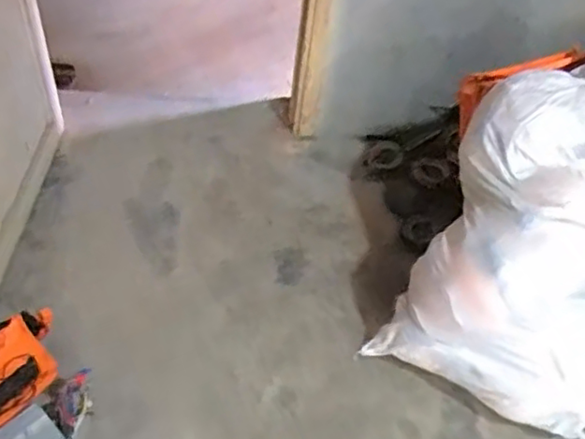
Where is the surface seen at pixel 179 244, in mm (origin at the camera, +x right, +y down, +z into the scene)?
(-341, 75, 1813)

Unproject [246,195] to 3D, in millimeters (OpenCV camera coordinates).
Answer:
(-145, -77, 1895)

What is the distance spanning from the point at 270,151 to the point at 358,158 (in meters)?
0.291

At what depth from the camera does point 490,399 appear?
4.745 feet

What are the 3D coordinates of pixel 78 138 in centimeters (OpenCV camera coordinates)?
(-70.7, -26.9, 196.5)

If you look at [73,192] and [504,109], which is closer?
[504,109]

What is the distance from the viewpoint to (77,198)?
1.855 m

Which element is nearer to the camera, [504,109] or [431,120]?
[504,109]

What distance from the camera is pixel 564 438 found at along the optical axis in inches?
59.67

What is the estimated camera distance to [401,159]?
1992mm

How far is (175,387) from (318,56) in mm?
1039

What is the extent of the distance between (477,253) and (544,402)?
1.319 feet

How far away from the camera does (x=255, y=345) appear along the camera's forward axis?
5.303 ft

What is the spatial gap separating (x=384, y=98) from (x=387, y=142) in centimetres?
15.2

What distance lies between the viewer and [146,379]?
61.77 inches

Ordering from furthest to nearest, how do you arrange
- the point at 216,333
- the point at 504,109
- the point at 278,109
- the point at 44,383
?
the point at 278,109
the point at 216,333
the point at 44,383
the point at 504,109

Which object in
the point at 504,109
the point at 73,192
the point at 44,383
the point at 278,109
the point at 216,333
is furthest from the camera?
the point at 278,109

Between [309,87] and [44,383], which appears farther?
[309,87]

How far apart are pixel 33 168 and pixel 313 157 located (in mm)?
873

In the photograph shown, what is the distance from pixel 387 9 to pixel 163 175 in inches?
33.58

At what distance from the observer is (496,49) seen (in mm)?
1797

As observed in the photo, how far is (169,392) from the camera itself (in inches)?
60.63

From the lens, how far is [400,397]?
1512mm
